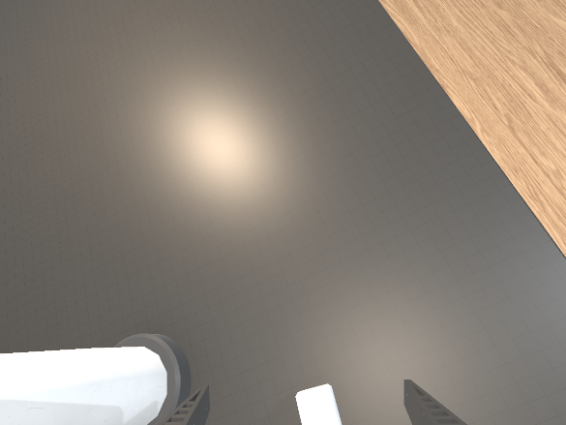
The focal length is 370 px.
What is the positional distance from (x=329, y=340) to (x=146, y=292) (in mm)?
193

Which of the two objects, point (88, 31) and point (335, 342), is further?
point (88, 31)

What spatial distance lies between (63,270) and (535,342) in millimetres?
461

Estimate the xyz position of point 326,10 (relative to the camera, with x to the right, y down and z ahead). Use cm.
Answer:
(5.1, -23.5, 42.8)

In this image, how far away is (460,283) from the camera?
0.962ft

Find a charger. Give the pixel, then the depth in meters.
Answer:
[319,415], 0.273 meters

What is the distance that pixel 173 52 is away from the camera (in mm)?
487

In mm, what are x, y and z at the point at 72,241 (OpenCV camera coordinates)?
(-244, 34, 436)

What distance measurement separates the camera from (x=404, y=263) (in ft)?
1.022

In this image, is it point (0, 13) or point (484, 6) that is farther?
point (484, 6)

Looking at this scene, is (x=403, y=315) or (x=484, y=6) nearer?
(x=403, y=315)

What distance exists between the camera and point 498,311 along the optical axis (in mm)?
279

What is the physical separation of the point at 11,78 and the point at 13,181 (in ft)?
0.634

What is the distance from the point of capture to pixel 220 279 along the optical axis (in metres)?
0.361

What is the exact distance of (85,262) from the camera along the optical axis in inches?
16.54

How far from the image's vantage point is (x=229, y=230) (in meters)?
0.375

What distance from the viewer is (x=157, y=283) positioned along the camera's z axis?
38.2 cm

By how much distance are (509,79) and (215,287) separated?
1.057 m
